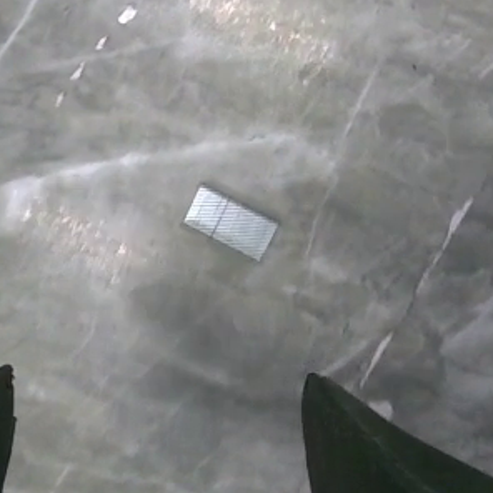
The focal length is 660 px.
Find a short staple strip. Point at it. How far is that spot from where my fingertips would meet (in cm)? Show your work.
Where the fingertips would meet: pixel (155, 387), depth ~ 14.9 cm
Short staple strip: pixel (230, 224), depth ~ 18.1 cm
Ahead = object depth - fingertip depth = 18.1 - 14.9 = 3.2 cm
Right of the fingertips ~ 2.0 cm
Down from the fingertips ~ -4.1 cm
Total distance = sqrt(ahead**2 + right**2 + down**2) = sqrt(3.2**2 + 2.0**2 + (-4.1)**2) = 5.6 cm
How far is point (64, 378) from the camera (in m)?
0.206
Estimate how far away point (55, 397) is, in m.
0.209
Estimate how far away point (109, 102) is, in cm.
18.0
